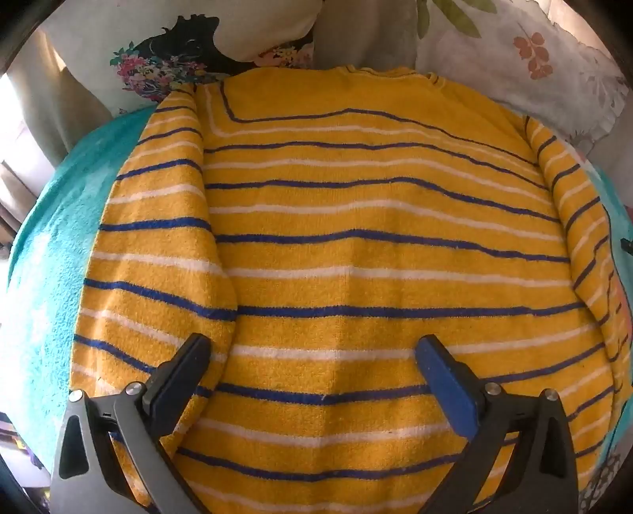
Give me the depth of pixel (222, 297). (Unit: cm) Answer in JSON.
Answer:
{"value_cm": 10.9}
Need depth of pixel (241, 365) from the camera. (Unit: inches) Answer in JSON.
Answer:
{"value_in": 3.9}
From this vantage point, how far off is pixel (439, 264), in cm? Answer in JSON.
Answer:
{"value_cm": 11.6}
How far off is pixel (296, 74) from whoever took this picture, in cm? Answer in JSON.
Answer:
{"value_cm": 19.9}
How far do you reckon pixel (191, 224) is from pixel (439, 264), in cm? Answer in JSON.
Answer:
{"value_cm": 13.5}
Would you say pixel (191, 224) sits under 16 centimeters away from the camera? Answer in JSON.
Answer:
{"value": true}
